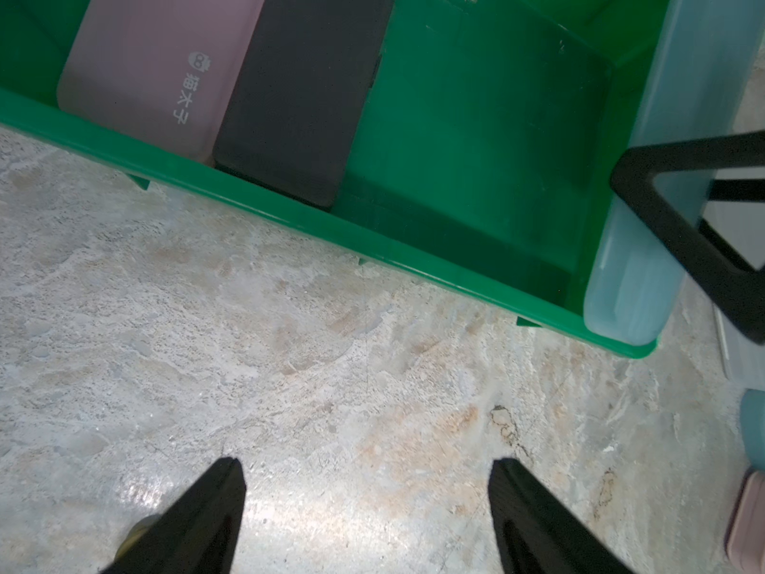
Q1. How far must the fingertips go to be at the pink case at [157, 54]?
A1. Something like 8.1 in.

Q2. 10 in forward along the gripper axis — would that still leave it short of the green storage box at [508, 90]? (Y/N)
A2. N

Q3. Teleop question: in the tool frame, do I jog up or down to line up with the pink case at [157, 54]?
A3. Move up.

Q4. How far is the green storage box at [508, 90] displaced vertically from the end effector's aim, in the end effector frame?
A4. Move 4.1 in up.

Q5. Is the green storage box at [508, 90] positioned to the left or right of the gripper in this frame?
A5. I'm going with right.

